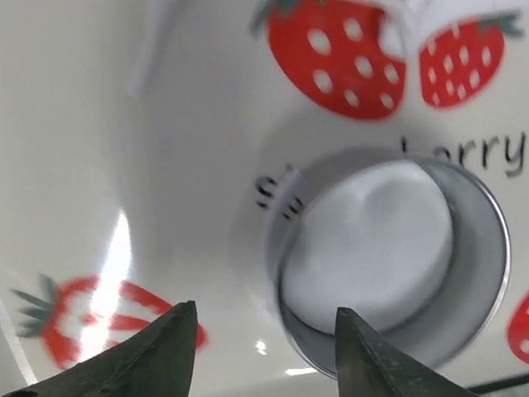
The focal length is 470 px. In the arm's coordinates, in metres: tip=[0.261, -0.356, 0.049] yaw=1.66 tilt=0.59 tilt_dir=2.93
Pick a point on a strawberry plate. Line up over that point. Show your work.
Strawberry plate: at (100, 150)
Spot straight below the gripper: (252, 277)
Gap right in the picture ≈ -0.050 m
Gap up in the picture ≈ 0.049 m
Picture right, in the arm's axes = (cos(yaw), sin(yaw)) = (cos(1.66), sin(1.66)) = (-0.089, 0.996)
Picture up, in the arm's axes = (-sin(yaw), cos(yaw)) = (-0.996, -0.089)
Move = gap right × picture right + gap up × picture up = -0.050 × (-0.089, 0.996) + 0.049 × (-0.996, -0.089) = (-0.044, -0.054) m
Target = tip + move = (0.261, -0.356) + (-0.044, -0.054) = (0.217, -0.410) m
Length of the move = √((-0.044)² + (-0.054)²) = 0.070 m
Lined up already (within 0.02 m)? 0.070 ≥ 0.02, so no
